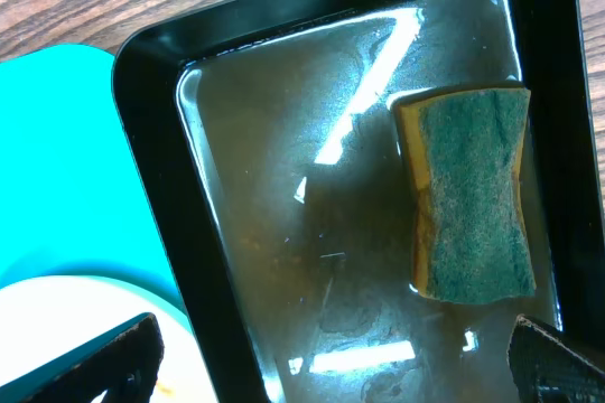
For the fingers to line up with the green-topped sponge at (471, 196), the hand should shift 60 millimetres to the right.
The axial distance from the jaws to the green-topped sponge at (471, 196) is 74 millimetres.
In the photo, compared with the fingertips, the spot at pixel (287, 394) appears lower.
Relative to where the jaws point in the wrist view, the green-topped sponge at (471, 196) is 7 millimetres up.
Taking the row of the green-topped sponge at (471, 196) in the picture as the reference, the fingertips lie below it.
